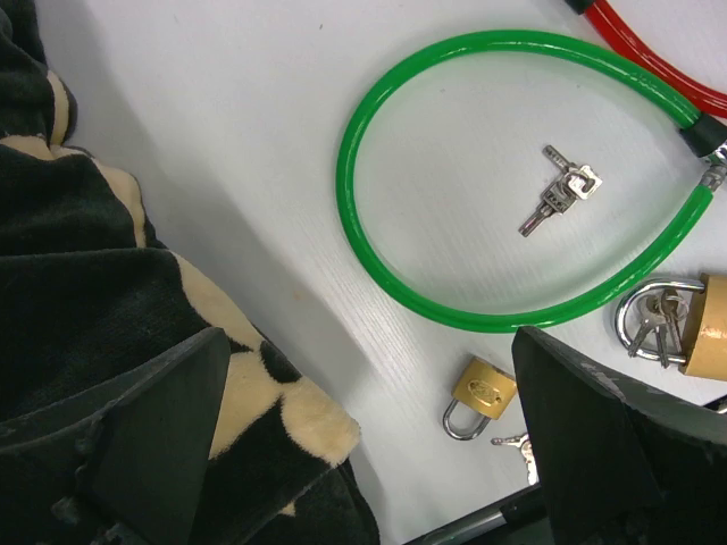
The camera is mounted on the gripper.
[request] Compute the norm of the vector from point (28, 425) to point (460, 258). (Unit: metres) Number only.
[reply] 0.275
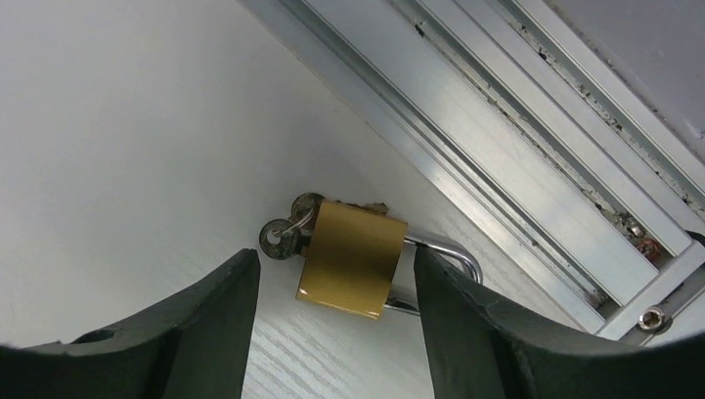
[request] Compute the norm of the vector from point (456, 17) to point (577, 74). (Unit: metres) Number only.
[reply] 0.055
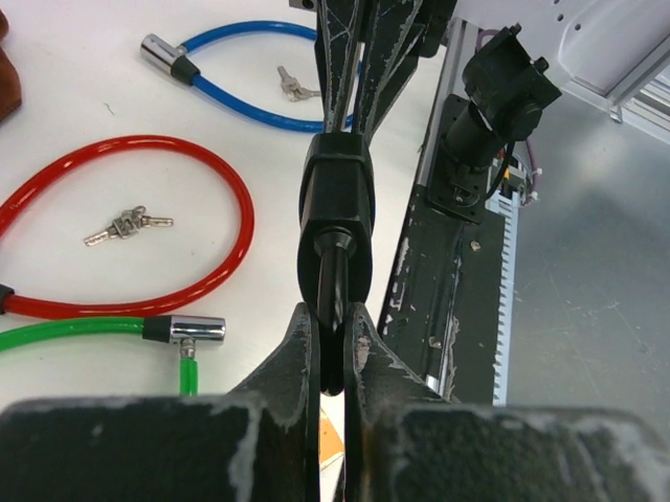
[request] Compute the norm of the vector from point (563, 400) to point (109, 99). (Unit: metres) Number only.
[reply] 0.521
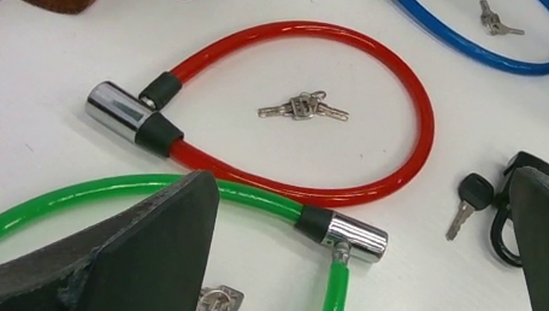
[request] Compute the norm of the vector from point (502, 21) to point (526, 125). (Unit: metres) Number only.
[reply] 0.141
